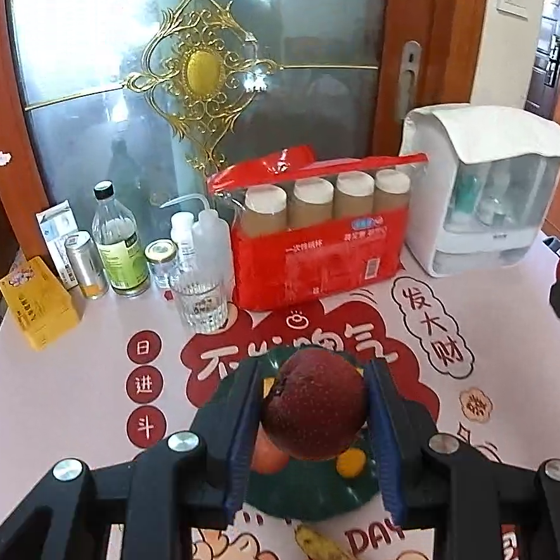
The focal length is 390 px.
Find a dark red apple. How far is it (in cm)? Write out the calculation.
Position in the image: (317, 403)
Edges: (273, 385), (361, 428)
Span in the image = √((361 - 273)² + (428 - 385)²) = 98 px
Real span ≈ 2.8 cm
Distance from the camera = focal length · real span / span in the image = 390 · 2.8 / 98 = 11.1 cm
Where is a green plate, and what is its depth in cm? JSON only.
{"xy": [307, 490], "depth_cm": 39.2}
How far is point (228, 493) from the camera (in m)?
0.069
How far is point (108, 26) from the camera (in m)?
0.439
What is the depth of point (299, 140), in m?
0.657
